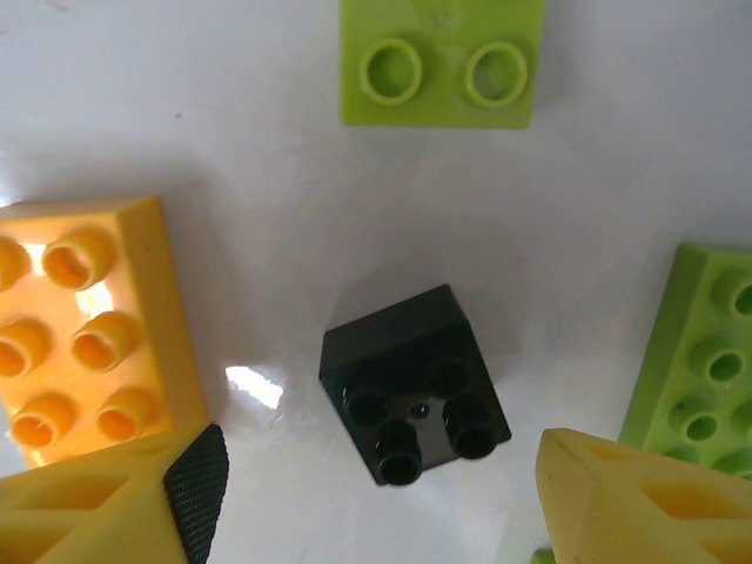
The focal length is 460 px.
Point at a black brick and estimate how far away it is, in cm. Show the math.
Location: (414, 382)
Edge pixels: (378, 311), (440, 465)
Size in the image = √((440 − 378)² + (465 − 311)²) = 166 px
True size ≈ 3.6 cm
Distance from the camera = focal length × true size ÷ size in the image = 460 × 3.6 ÷ 166 = 10.0 cm
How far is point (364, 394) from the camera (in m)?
0.090
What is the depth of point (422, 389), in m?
0.092
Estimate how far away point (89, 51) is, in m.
0.086
